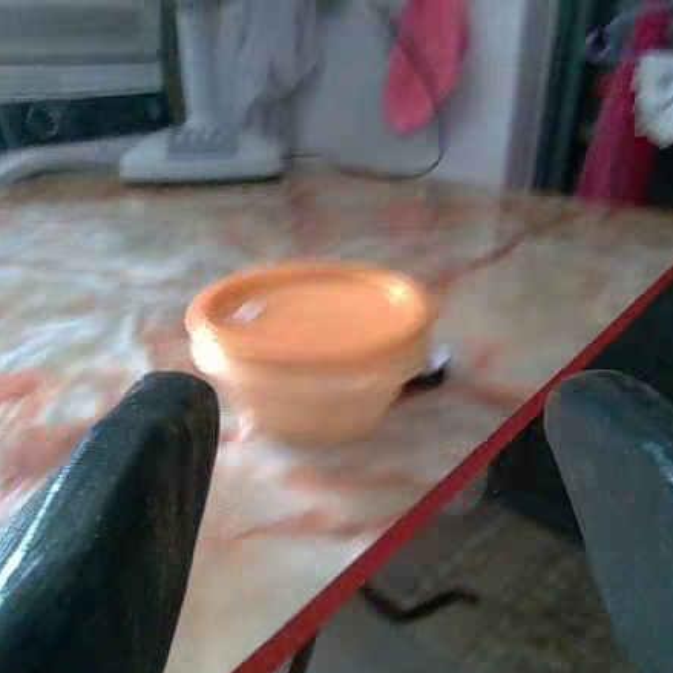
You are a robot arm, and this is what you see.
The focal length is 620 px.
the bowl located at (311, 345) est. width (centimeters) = 11.9
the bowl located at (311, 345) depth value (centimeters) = 28.2
